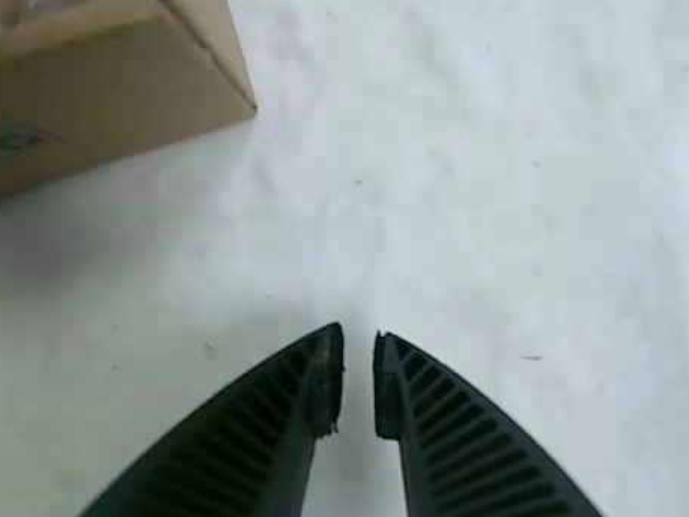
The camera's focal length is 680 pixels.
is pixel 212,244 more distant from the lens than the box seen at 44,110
Yes

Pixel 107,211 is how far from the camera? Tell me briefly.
It's about 0.197 metres away.

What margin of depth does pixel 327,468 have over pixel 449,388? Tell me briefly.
I'd say 0.056 metres.

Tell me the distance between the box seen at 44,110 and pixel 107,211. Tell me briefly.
Somewhere around 0.048 metres.

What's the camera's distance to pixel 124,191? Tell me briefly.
That's 0.197 metres.

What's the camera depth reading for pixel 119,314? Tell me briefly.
0.192 metres or so.

